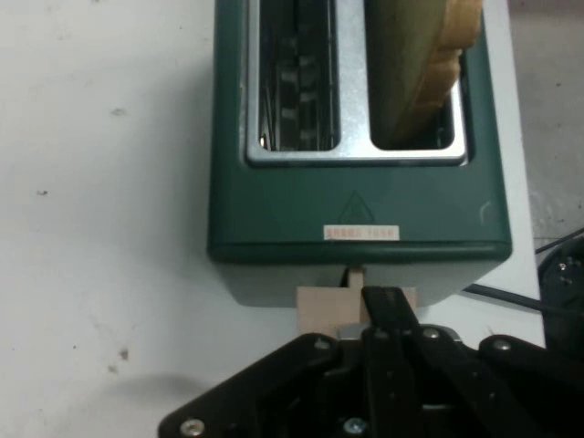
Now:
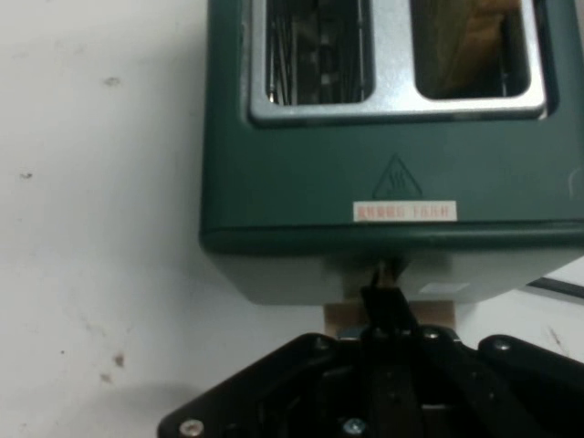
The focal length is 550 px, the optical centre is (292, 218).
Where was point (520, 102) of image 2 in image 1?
[446, 153]
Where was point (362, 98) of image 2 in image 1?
[332, 145]
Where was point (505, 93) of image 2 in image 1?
[439, 144]
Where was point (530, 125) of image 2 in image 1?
[454, 170]
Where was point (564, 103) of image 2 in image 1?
[479, 154]
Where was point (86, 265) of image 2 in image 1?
[95, 272]
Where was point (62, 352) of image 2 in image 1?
[74, 347]
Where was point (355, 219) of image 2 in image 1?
[325, 238]
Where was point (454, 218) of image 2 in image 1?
[397, 238]
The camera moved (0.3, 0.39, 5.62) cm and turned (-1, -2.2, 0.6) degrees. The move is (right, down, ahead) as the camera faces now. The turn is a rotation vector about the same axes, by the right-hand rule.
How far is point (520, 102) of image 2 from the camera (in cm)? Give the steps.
Same point in image 1: (446, 153)
Lens distortion: small
Without the rotation = (446, 153) rotated by (1, 2.2, -0.6) degrees = (469, 141)
Disparity in x = 469 - 520 = -51 px
Pixels from centre = 469 - 292 = 177 px
Depth = (focal length × move right - pixels from centre × move ahead) / disparity = (550 × 0.3 - 177 × 5.62) / (-51) = (165 - 994.74) / (-51) = -829.74 / (-51) = 16.3 cm
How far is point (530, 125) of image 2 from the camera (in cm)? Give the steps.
Same point in image 1: (454, 170)
Lens distortion: small
Without the rotation = (454, 170) rotated by (1, 2.2, -0.6) degrees = (477, 158)
Disparity in x = 477 - 530 = -53 px
Pixels from centre = 477 - 292 = 185 px
Depth = (focal length × move right - pixels from centre × move ahead) / disparity = (550 × 0.3 - 185 × 5.62) / (-53) = (165 - 1039.7) / (-53) = -874.7 / (-53) = 16.5 cm
